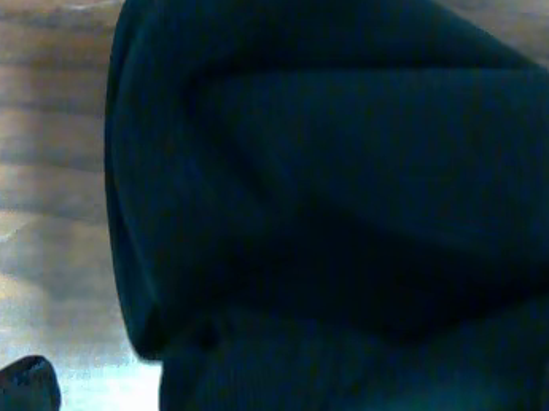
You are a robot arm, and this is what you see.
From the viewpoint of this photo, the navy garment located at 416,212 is 4.7 inches away.
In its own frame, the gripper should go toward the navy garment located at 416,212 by 1.1 inches right and 0.7 inches up.
